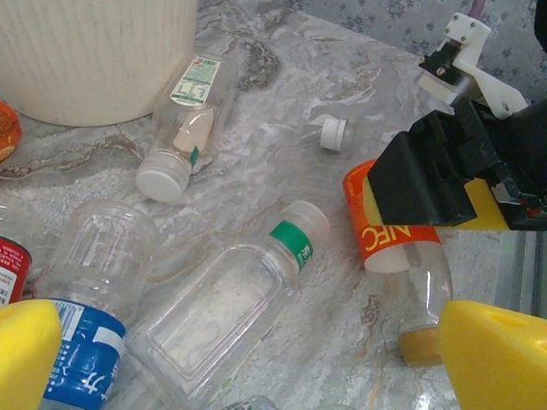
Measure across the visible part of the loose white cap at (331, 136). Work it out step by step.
True span ≈ 3.1 cm
Endpoints: (329, 149), (335, 117)
Apparent span = sqrt((335 - 329)^2 + (149 - 117)^2) = 33 px
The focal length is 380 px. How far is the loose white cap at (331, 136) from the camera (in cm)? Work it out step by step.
Depth = focal length * true span / apparent span = 380 * 3.1 / 33 = 35.7 cm
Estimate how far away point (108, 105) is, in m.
0.364
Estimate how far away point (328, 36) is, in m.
0.557
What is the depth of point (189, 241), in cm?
30.8
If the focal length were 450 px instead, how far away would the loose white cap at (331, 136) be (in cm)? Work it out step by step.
Depth = focal length * true span / apparent span = 450 * 3.1 / 33 = 42.3 cm
